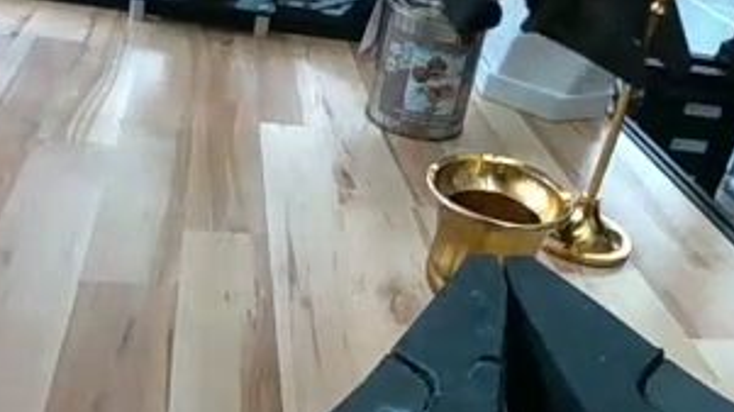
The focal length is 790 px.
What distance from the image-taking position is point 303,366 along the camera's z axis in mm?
356

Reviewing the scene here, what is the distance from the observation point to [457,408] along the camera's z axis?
0.216ft

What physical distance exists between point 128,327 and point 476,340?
0.998 ft

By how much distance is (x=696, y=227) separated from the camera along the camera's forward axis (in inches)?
21.55

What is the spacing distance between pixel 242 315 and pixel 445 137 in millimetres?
270

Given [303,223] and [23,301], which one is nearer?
[23,301]

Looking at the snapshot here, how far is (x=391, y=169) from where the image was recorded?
539mm

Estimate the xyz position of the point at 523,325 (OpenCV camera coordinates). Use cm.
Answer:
(1.7, 1.3, 8.6)

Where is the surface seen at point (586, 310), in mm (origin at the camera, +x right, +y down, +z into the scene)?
(24, 11, 85)

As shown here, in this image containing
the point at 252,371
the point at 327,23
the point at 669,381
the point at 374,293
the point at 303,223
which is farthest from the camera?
the point at 327,23

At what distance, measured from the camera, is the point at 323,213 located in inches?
18.65

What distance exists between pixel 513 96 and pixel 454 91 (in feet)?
0.383

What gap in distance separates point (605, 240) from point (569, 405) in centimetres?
44.2

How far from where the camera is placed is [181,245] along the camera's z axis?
0.421 metres

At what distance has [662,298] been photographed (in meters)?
0.457

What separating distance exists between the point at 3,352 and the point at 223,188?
171 millimetres

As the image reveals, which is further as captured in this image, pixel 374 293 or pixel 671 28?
pixel 671 28

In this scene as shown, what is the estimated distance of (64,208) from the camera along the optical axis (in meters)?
0.432

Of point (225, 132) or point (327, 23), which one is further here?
point (327, 23)

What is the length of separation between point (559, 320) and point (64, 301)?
325 millimetres

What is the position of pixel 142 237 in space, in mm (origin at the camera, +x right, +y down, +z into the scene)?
(-114, 16, 419)

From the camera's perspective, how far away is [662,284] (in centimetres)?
47.1

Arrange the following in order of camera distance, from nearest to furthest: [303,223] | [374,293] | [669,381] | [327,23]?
[669,381] → [374,293] → [303,223] → [327,23]
